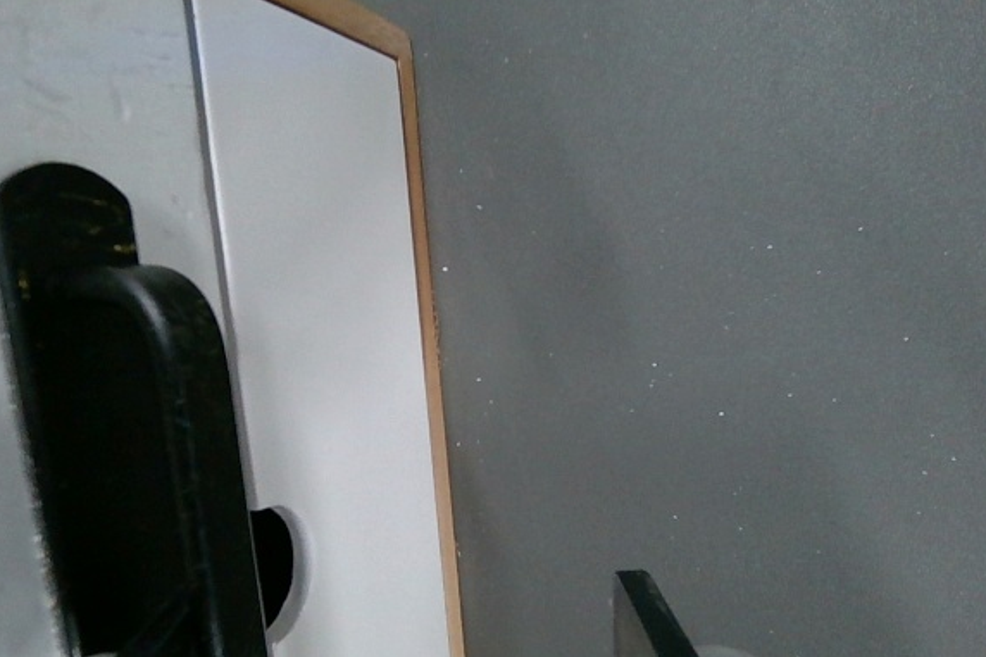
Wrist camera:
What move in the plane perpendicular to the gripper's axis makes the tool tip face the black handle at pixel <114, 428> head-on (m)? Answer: left 0.058 / up 0.052
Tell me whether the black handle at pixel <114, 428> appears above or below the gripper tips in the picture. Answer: above
